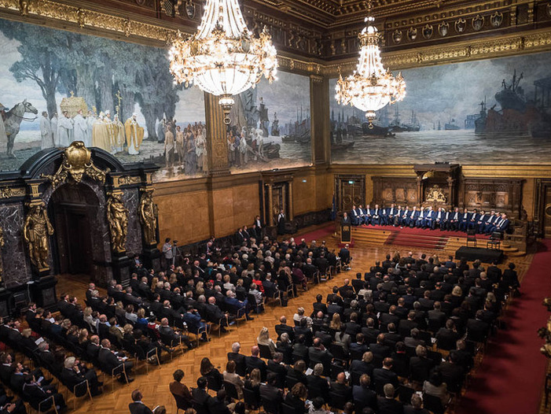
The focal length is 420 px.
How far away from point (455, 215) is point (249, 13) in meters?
13.1

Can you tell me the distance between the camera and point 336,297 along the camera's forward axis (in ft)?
36.6

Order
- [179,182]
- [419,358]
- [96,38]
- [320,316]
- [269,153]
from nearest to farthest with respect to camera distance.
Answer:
[419,358] < [320,316] < [96,38] < [179,182] < [269,153]

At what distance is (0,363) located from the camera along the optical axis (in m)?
7.93

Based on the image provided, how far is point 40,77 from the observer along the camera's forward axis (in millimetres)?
12347

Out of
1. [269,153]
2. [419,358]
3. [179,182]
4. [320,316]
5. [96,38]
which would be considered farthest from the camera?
[269,153]

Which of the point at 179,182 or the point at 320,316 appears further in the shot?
the point at 179,182

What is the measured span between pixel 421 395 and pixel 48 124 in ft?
40.4

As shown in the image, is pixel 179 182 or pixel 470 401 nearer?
pixel 470 401

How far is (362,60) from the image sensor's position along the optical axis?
1264cm

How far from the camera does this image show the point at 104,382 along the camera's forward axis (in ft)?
28.7

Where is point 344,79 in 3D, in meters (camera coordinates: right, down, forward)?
(2.18, -4.02, 13.37)

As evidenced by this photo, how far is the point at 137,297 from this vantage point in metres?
11.5

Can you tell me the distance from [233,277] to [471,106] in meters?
14.7

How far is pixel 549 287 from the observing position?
42.8 ft

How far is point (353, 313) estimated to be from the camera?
9.64 metres

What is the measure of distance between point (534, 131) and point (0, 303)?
21652 mm

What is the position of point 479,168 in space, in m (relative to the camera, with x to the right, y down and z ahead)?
(9.78, -1.82, 20.42)

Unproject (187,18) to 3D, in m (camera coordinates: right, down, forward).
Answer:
(-3.48, -7.42, 16.46)

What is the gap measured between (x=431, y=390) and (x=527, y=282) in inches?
345

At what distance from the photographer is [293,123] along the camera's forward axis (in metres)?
22.5

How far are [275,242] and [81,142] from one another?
1004 cm
